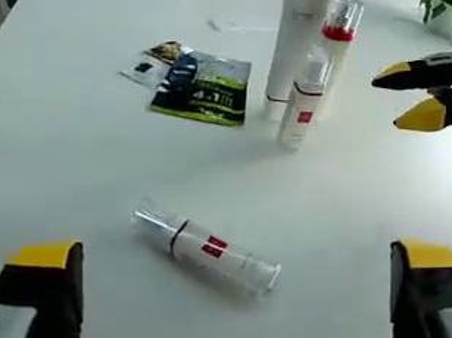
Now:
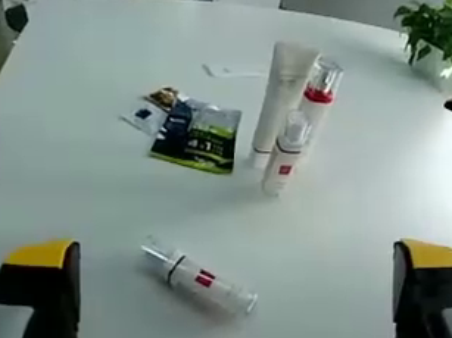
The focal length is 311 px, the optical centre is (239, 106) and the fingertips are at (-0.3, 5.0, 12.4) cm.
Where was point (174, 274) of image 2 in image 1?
[177, 243]
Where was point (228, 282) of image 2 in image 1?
[244, 251]
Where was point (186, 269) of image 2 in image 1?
[191, 237]
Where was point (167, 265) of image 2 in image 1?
[167, 232]
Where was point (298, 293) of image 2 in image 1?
[326, 261]
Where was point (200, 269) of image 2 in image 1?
[209, 236]
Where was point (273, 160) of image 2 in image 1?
[290, 108]
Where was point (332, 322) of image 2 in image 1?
[367, 295]
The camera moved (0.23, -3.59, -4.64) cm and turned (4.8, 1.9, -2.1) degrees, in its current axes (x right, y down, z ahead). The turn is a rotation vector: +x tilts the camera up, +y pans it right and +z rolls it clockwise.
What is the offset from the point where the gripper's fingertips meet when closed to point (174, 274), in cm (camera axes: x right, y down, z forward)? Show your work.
Match in image 1: (177, 243)
Lens distortion: too large to triangulate
Estimated depth ≈ 25.5 cm
Right of the camera ≈ -6.1 cm
Down from the camera ≈ 15.7 cm
Offset = (right, down, depth) − fingertips = (-6.1, 15.7, 25.5) − (-0.3, 5.0, 12.4) = (-5.8, 10.7, 13.1) cm
Is that point where the fingertips would close? no
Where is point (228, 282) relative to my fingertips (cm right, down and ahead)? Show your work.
Match in image 1: (244, 251)
Lens distortion: too large to triangulate
Estimated depth ≈ 25.6 cm
Right of the camera ≈ -1.0 cm
Down from the camera ≈ 16.5 cm
Offset = (right, down, depth) − fingertips = (-1.0, 16.5, 25.6) − (-0.3, 5.0, 12.4) = (-0.7, 11.5, 13.2) cm
Is that point where the fingertips would close? no
